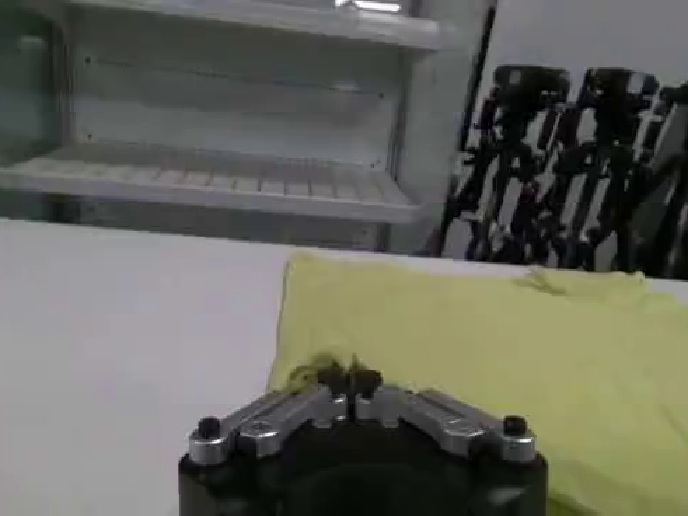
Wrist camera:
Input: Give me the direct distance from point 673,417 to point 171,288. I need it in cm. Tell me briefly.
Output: ~41.8 centimetres
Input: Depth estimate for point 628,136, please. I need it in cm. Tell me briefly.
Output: Close to 121.2 centimetres.
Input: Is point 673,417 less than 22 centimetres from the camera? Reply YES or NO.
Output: NO
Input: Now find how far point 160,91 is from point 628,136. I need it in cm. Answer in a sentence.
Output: That's roughly 122.8 centimetres.
